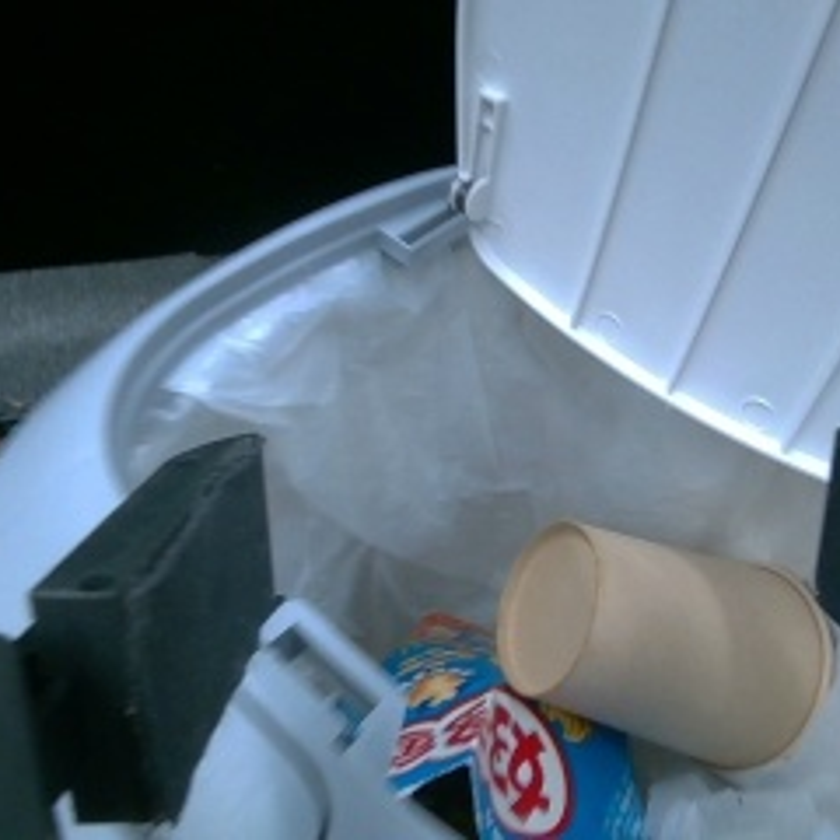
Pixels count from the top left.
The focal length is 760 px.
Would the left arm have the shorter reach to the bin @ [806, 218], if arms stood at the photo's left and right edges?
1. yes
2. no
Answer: 2. no
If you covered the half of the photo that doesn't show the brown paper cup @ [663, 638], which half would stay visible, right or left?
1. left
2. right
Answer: 2. right
